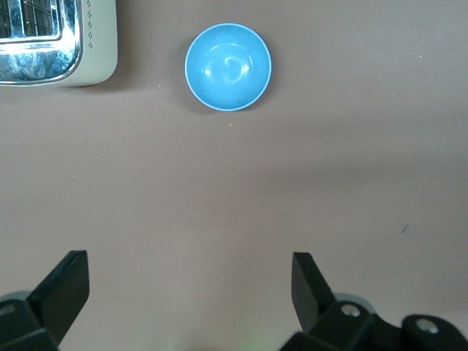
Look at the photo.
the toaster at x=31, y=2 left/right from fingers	left: 8.5 inches
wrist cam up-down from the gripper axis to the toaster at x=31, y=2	up: 8.4 inches
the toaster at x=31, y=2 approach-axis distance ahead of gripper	11.2 inches
